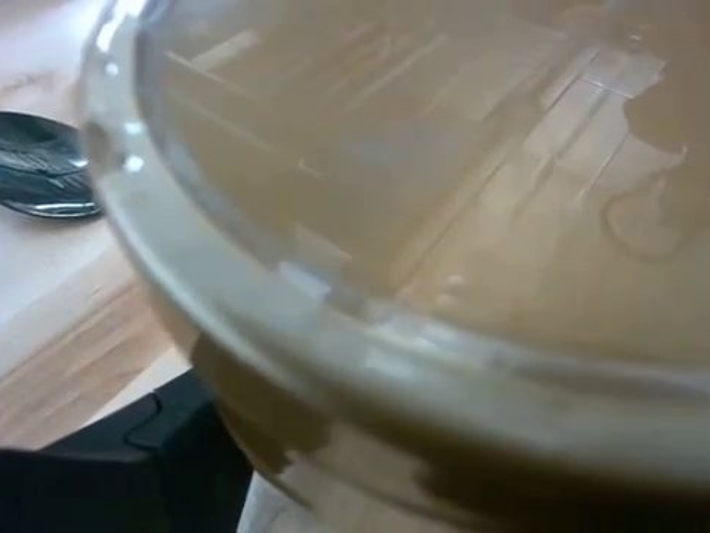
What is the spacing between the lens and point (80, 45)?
226mm

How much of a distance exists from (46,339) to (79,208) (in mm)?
46

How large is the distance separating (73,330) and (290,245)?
6.9 cm

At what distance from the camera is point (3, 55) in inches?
8.63

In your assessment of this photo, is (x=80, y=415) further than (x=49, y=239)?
No

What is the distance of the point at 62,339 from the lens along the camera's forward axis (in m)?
0.138

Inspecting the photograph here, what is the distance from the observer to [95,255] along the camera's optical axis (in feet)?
0.512

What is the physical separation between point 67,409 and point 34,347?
0.077ft

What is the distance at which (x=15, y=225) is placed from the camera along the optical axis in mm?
162

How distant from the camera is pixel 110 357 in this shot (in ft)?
0.445

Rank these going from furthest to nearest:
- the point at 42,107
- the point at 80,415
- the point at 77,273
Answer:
the point at 42,107, the point at 77,273, the point at 80,415

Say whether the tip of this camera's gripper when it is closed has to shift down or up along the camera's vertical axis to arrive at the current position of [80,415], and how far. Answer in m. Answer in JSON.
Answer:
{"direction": "down", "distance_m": 0.019}

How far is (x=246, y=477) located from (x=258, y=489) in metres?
0.037

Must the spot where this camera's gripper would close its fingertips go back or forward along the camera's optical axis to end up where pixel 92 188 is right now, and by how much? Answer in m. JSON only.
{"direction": "forward", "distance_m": 0.052}

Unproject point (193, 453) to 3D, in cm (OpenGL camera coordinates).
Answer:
(-2.2, -2.5, -6.4)

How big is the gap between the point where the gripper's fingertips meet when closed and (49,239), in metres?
0.127

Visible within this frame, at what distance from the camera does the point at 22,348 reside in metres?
0.137

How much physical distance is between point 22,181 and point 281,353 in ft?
0.323

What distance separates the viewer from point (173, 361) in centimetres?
13.5

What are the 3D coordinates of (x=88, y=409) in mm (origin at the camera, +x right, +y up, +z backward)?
(-70, -38, -127)

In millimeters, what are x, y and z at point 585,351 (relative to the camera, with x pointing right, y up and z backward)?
(67, -25, -136)

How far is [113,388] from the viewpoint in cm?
13.1

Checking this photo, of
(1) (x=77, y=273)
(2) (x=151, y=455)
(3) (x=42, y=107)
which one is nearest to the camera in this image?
(2) (x=151, y=455)

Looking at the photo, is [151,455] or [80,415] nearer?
[151,455]

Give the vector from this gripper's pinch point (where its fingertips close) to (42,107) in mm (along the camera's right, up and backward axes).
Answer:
(-142, 86, -90)
